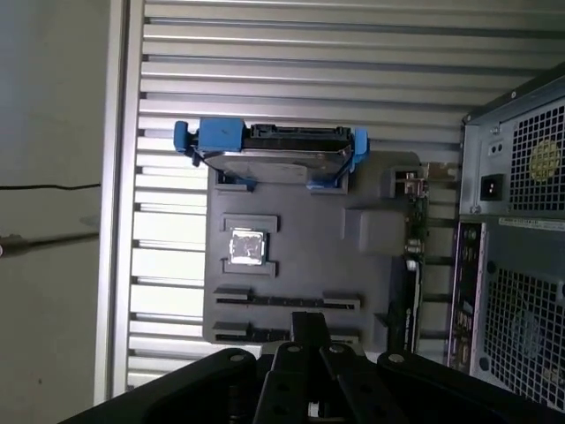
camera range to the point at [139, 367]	0.374 m.
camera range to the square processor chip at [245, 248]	0.349 m.
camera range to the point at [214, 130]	0.208 m.
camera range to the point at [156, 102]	0.369 m.
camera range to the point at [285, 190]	0.357 m.
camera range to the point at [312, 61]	0.363 m.
